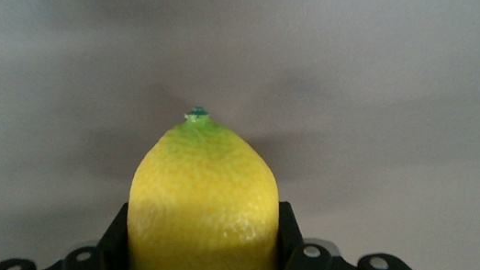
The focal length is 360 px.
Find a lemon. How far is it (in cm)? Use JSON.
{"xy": [203, 216], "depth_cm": 11.8}
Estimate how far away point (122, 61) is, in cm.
18.1
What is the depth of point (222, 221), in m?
0.12
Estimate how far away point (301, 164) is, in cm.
20.1
